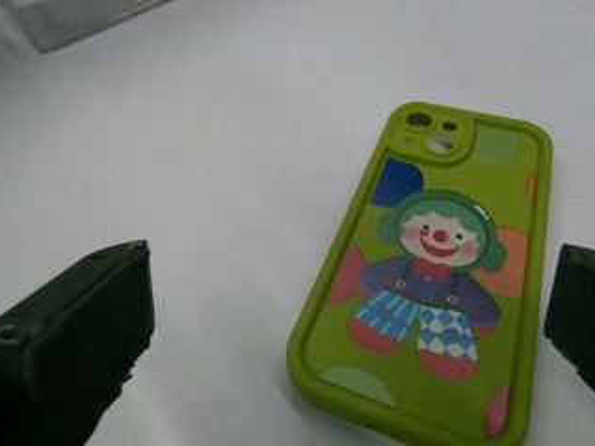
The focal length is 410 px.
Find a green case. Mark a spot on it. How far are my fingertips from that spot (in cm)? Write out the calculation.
Where the fingertips would meet: pixel (340, 246), depth: about 11.2 cm
Green case: pixel (411, 348), depth: about 13.0 cm
Ahead = object depth - fingertip depth = 13.0 - 11.2 = 1.8 cm
Right of the fingertips: about 2.5 cm
Down from the fingertips: about 3.4 cm
Straight-line distance = sqrt(ahead^2 + right^2 + down^2) = sqrt(1.8^2 + 2.5^2 + 3.4^2) = 4.6 cm
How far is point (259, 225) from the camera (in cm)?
18.1
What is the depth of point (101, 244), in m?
0.18
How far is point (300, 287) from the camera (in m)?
0.16
